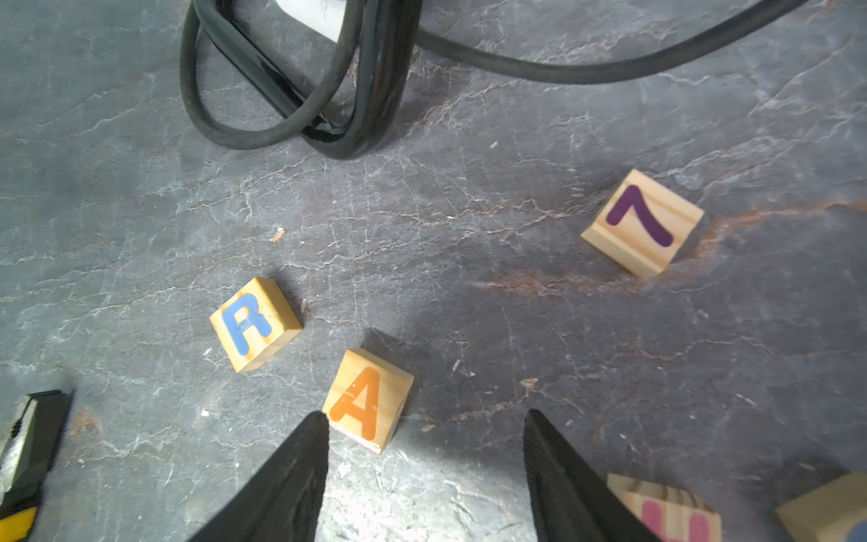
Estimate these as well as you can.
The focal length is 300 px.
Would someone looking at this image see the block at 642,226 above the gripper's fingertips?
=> Yes.
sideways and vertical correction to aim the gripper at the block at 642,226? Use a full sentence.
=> To aim the arm at the block at 642,226, jog it 3.4 inches right and 1.8 inches up.
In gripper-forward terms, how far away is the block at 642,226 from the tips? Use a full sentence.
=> The gripper's remaining advance to be level with the block at 642,226 is 2.0 inches.
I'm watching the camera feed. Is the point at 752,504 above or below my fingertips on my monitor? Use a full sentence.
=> The point at 752,504 appears below the fingertips in the photo.
